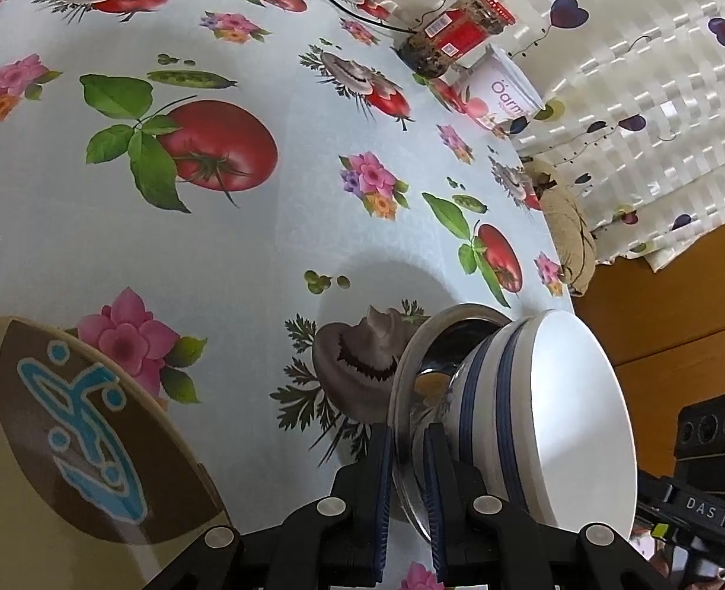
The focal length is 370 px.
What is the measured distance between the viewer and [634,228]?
726mm

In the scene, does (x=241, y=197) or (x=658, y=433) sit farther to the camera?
(x=658, y=433)

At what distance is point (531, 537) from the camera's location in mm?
56

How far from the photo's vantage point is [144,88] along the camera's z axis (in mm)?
148

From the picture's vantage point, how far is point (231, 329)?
13.8cm

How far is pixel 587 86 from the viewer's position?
48.4 cm

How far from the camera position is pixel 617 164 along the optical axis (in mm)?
686

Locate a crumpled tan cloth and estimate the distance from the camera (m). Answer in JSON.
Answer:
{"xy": [570, 229], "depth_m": 0.605}

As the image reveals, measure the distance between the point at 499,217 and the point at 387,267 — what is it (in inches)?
7.37

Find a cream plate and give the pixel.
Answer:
(10, 478)

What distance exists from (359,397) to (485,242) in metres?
0.193

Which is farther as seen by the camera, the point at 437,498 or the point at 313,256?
the point at 313,256

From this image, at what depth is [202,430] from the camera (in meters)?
0.115

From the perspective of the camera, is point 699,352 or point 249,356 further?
point 699,352

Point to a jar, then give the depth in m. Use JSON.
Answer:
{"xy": [454, 33], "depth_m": 0.319}

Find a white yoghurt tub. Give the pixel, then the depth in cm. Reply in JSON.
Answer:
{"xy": [504, 89], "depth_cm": 37.2}

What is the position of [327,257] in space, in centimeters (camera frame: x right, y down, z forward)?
(-1.8, -1.9, 18.2)

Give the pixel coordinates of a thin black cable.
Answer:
(346,9)

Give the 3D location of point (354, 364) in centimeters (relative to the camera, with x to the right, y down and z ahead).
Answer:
(-0.4, 3.2, 16.8)

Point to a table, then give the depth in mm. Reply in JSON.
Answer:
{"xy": [265, 222], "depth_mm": 167}

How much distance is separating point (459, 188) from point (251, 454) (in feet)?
0.879

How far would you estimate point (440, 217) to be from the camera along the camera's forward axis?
0.868 ft

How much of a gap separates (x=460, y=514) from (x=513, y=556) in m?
0.018
